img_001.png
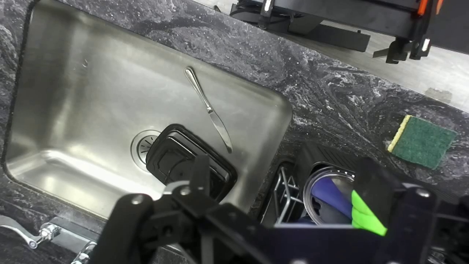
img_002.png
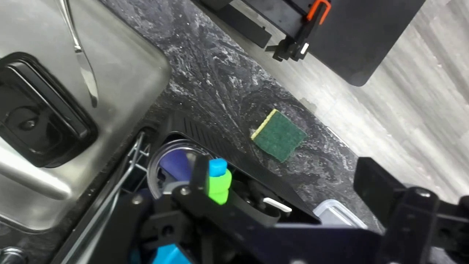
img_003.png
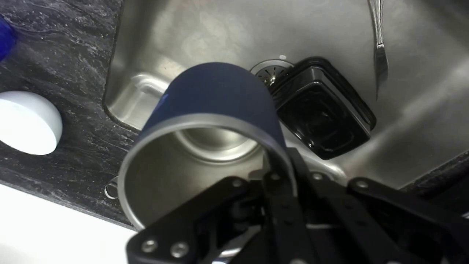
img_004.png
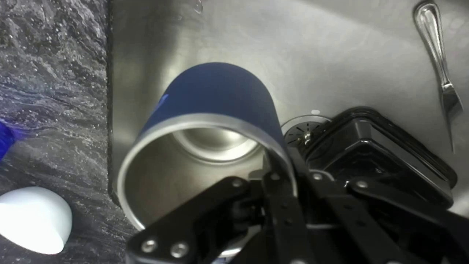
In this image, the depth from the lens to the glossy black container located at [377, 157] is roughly 37.4 cm.
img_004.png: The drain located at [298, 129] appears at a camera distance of 42.2 cm.
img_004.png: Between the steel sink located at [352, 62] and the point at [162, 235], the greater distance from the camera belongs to the steel sink located at [352, 62].
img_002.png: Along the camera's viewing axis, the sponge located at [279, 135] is 49.0 cm out.
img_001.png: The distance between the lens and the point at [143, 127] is 67.4 cm.
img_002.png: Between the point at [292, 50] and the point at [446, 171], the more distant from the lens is the point at [446, 171].
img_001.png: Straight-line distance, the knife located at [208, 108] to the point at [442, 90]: 121.4 cm.
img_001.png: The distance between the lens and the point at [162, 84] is 64.2 cm.
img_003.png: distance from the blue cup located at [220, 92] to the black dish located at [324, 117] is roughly 41.2 cm
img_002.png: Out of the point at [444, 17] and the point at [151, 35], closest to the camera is the point at [151, 35].
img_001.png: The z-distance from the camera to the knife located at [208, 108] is 64.1 cm.
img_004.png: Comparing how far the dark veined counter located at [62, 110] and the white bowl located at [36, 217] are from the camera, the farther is the white bowl.
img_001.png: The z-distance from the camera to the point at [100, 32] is 62.6 cm.
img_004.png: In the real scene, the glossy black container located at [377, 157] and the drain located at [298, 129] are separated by 11.7 cm, point to point.
